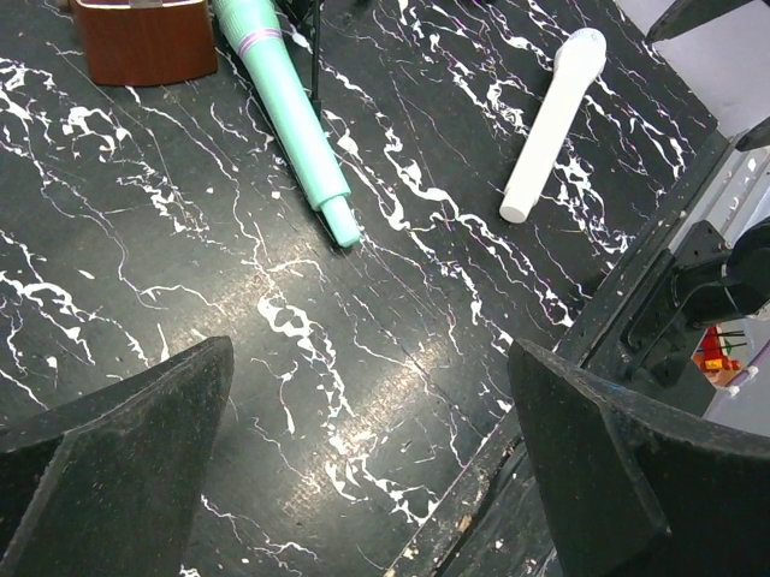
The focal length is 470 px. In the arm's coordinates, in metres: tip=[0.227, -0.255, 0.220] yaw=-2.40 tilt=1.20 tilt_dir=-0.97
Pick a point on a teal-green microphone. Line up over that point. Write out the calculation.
Teal-green microphone: at (249, 24)
Where the gripper would land: (276, 397)
Gap right in the image ~ -0.046 m
Gap up in the image ~ 0.271 m
Image right, in the arm's axes = (cos(yaw), sin(yaw)) = (cos(-2.40), sin(-2.40)) = (-0.737, -0.675)
Image up, in the arm's axes = (-sin(yaw), cos(yaw)) = (0.675, -0.737)
Move = gap right * image right + gap up * image up = -0.046 * (-0.737, -0.675) + 0.271 * (0.675, -0.737) = (0.217, -0.169) m
New position = tip + move = (0.227, -0.255) + (0.217, -0.169) = (0.444, -0.424) m
Distance to move = sqrt(0.217**2 + (-0.169)**2) = 0.275 m
Lined up already (within 0.02 m)? 0.275 >= 0.02, so no
